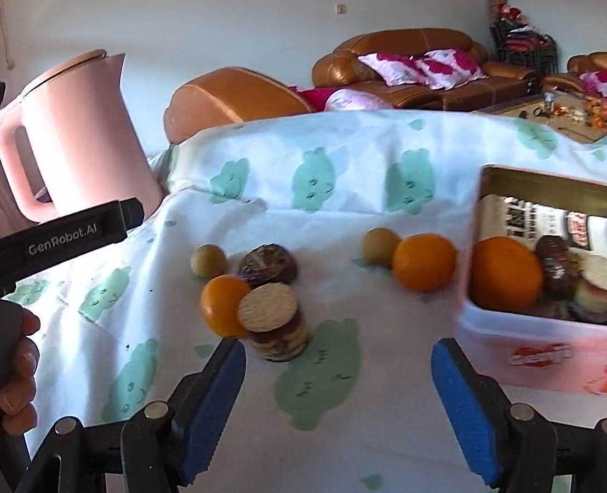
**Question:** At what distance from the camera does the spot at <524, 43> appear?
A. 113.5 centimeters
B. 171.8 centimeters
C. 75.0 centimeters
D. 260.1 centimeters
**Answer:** D

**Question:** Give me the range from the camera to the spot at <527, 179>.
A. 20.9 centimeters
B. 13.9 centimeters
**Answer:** A

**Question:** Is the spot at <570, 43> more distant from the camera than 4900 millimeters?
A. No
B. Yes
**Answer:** A

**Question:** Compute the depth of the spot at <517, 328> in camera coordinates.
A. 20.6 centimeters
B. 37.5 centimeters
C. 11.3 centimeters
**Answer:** C

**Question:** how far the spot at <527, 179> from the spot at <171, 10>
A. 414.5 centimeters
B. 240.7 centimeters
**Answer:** B

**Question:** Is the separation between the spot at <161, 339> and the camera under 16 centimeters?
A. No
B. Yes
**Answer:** A

